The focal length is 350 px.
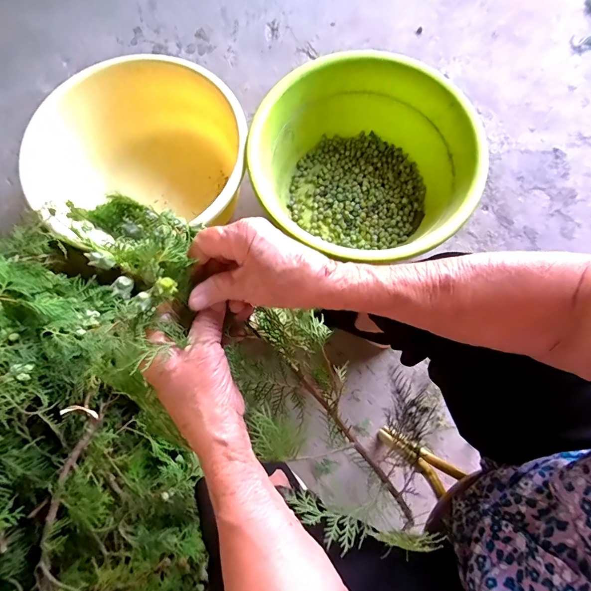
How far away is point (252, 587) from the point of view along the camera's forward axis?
0.23 meters

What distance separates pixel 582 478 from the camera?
24.6 cm

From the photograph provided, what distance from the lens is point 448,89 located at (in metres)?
0.68

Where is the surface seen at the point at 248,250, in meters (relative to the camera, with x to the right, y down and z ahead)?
(-0.035, -0.033, 0.257)

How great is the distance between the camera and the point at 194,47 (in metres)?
0.97

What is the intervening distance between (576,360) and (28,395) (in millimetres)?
622

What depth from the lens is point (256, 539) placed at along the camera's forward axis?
23.9 centimetres

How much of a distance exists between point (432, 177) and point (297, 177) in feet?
1.03

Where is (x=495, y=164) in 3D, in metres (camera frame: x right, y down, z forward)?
(0.496, -0.326, 0.870)

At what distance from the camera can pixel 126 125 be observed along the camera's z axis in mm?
857

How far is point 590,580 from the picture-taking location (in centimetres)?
23.2

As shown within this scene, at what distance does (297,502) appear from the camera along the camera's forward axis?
0.978 ft

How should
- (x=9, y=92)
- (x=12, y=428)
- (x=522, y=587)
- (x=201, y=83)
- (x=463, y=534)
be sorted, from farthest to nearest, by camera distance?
(x=9, y=92) → (x=201, y=83) → (x=12, y=428) → (x=463, y=534) → (x=522, y=587)

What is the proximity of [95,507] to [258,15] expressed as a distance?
121.9cm

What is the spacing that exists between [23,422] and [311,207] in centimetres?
66.8

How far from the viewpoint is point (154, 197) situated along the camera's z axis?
0.84m

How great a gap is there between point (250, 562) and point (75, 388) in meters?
0.40

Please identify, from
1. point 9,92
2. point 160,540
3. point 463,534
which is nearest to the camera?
point 463,534

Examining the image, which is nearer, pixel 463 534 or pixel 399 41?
pixel 463 534

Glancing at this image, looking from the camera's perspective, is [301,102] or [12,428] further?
[301,102]

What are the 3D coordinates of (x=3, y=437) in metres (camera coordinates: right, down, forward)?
(-0.385, 0.188, 0.462)

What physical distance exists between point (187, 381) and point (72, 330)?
0.38 m

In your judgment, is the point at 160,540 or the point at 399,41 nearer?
the point at 160,540
